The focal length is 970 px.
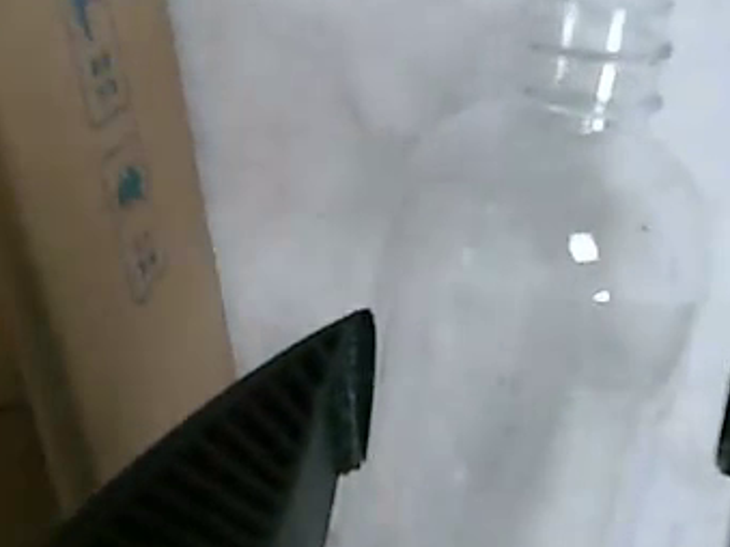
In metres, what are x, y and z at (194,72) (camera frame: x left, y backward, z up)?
(0.025, -0.146, 0.030)

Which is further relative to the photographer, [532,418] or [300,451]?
[532,418]

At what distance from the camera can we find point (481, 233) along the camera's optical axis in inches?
5.98

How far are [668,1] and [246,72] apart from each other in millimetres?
62

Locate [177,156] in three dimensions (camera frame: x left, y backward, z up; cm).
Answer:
(2.8, -14.8, 1.8)

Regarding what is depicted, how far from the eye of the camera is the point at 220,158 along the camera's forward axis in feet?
0.49

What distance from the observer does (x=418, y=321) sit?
0.16 m

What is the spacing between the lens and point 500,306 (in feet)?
0.51

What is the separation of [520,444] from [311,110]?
0.07m

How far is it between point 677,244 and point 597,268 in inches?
0.50

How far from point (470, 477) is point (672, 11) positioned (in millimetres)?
84

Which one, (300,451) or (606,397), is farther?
(606,397)

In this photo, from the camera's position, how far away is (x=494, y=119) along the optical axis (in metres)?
0.14

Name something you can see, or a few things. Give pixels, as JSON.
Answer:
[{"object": "capless clear bottle", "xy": [537, 272]}]

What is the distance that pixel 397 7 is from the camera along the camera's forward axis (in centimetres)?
14.1

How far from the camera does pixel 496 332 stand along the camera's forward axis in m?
0.16

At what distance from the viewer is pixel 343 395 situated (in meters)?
0.13
